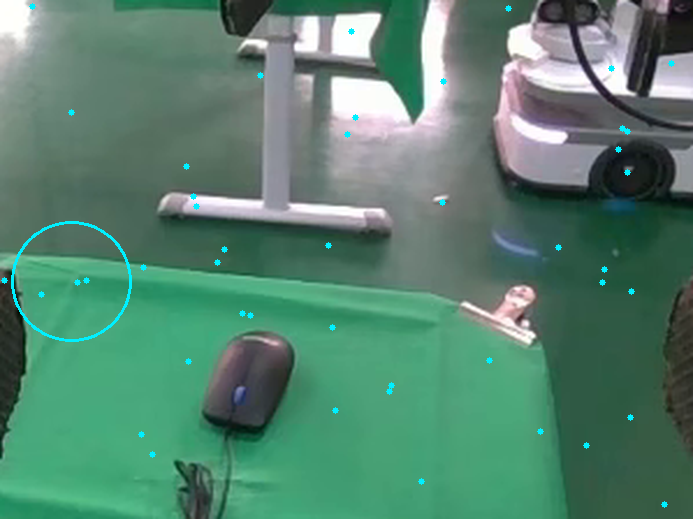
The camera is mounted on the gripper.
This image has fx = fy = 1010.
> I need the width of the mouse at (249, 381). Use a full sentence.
The real-world width of the mouse at (249, 381) is close to 5.9 centimeters.
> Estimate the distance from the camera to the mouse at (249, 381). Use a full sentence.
The camera is separated from the mouse at (249, 381) by 79.4 centimeters.
